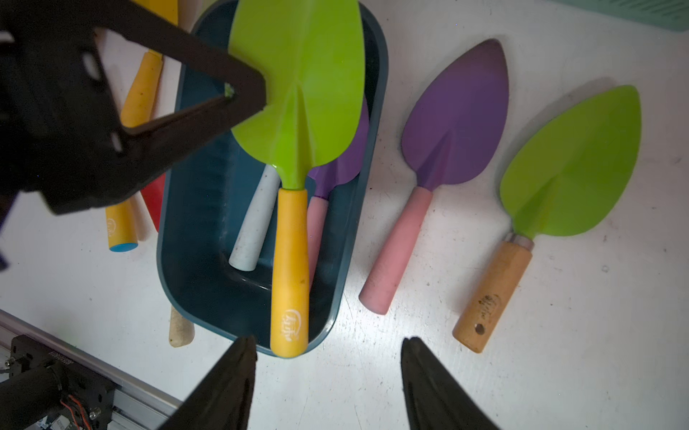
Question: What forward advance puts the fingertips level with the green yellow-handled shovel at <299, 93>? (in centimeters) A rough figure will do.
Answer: Around 9 centimeters

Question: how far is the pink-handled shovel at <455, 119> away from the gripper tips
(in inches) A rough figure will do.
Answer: Around 8 inches

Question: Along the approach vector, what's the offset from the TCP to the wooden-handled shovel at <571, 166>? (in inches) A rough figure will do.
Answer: Around 5 inches

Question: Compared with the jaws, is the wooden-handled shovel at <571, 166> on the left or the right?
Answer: Right

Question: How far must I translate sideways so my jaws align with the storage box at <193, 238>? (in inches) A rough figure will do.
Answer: Left by 5 inches

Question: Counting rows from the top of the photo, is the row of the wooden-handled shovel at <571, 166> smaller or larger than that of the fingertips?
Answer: Smaller

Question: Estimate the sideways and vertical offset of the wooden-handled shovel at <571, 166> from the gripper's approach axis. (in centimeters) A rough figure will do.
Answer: Right by 18 centimeters, up by 4 centimeters

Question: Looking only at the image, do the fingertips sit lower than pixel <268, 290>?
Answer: Yes

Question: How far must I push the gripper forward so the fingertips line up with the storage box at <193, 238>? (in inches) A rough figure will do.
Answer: Around 5 inches

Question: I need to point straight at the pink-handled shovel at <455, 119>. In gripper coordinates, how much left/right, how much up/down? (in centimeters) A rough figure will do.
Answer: Right by 10 centimeters, up by 6 centimeters

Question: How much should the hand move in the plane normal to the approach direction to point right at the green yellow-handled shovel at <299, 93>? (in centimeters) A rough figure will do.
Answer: Left by 2 centimeters, up by 8 centimeters

